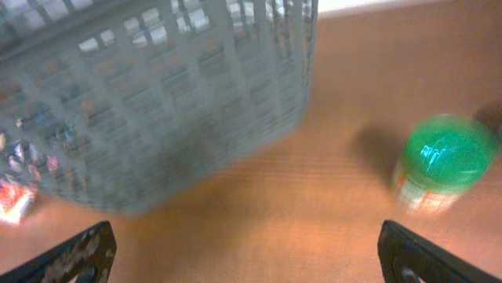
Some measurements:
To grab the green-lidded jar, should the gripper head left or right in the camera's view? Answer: right
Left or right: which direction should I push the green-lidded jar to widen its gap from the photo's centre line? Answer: right
